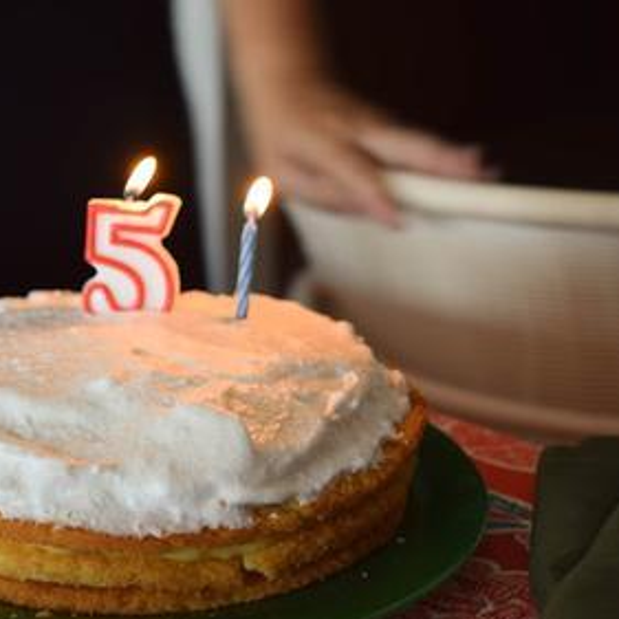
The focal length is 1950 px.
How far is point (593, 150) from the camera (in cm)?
114.6
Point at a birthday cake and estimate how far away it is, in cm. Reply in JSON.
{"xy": [137, 452], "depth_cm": 70.2}
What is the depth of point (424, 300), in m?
1.040
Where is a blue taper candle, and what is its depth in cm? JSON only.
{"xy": [250, 243], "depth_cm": 82.0}
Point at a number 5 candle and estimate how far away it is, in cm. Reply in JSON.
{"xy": [131, 250], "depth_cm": 82.7}
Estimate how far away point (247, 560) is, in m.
0.702
